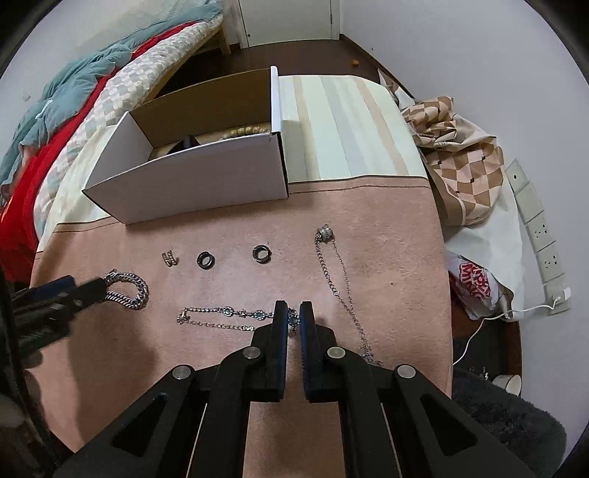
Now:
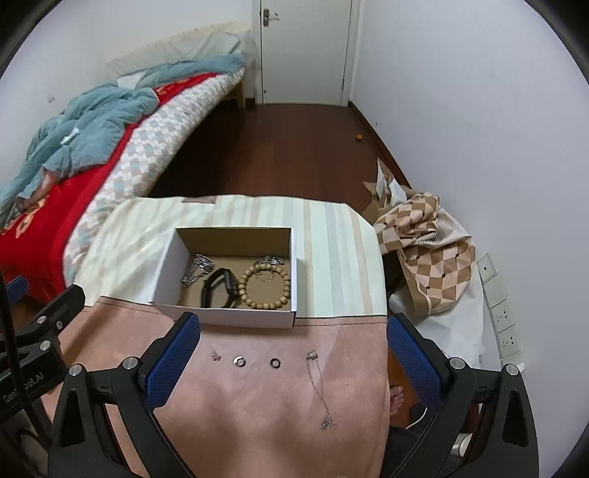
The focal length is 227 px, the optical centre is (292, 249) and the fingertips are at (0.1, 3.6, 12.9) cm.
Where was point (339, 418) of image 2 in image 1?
[386, 348]
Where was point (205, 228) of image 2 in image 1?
[162, 99]
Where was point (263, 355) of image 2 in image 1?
[242, 245]
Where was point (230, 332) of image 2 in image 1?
[193, 220]
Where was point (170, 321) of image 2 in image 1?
[123, 227]
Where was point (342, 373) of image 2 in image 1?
[380, 262]
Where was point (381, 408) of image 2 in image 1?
[449, 326]
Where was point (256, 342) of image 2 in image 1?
[232, 226]
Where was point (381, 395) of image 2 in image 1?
[447, 301]
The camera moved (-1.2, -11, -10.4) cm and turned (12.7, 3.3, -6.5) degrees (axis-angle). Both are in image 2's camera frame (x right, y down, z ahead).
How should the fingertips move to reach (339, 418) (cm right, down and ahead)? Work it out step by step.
In image 1: (386, 348)
Lens distortion: too large to triangulate
Depth: about 22.6 cm
Right of the camera: about 6.0 cm
Down from the camera: about 21.4 cm
From the fingertips = (right, down, depth) - fingertips = (6.0, 21.4, 22.6) - (0.1, 3.6, 12.9) = (5.9, 17.8, 9.7) cm
Between the fingers? no
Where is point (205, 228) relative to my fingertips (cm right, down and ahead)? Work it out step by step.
In image 1: (162, 99)
Lens distortion: too large to triangulate
Depth: about 30.8 cm
Right of the camera: about -12.5 cm
Down from the camera: about -3.0 cm
From the fingertips = (right, down, depth) - fingertips = (-12.5, -3.0, 30.8) - (0.1, 3.6, 12.9) = (-12.6, -6.6, 17.9) cm
Between the fingers? no
